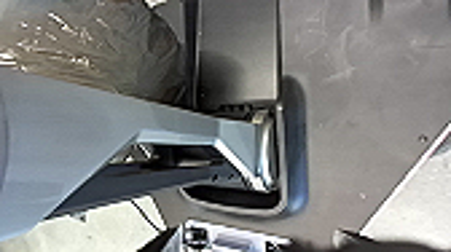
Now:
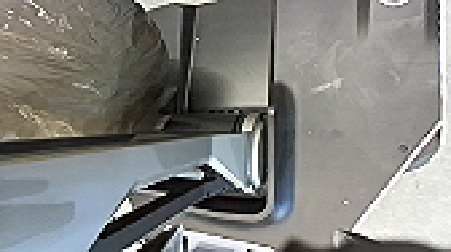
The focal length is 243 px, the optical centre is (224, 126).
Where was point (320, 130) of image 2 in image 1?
[333, 122]
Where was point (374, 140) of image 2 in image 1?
[390, 131]
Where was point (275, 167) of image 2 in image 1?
[287, 163]
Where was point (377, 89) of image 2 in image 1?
[393, 77]
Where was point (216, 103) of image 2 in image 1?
[226, 98]
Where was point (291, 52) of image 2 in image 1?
[298, 42]
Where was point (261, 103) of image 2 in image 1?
[270, 96]
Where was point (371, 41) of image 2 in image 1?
[386, 23]
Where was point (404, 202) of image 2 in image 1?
[430, 183]
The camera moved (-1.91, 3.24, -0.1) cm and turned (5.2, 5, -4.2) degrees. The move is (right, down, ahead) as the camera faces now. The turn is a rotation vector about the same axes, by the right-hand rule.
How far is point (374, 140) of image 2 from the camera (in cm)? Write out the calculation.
Same point in image 1: (390, 131)
Lens distortion: small
Corrected for the turn = (390, 131) rotated by (-5.2, -5, 4.2) degrees = (360, 163)
Parallax in y = 163 - 140 = 23 px
Pixels from centre = 163 - 126 = 37 px
Depth = (focal length · move down - pixels from centre · move ahead) / parallax = (243 · 3.24 - 37 · (-0.1)) / 23 = (787.32 - (-3.7)) / 23 = 791.02 / 23 = 34.4 cm
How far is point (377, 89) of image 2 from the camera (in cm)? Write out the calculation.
Same point in image 1: (393, 77)
Lens distortion: small
Corrected for the turn = (393, 77) rotated by (-5.2, -5, 4.2) degrees = (364, 112)
Parallax in y = 112 - 89 = 23 px
Pixels from centre = 112 - 126 = -14 px
Depth = (focal length · move down - pixels from centre · move ahead) / parallax = (243 · 3.24 - (-14) · (-0.1)) / 23 = (787.32 - 1.4) / 23 = 785.92 / 23 = 34.2 cm
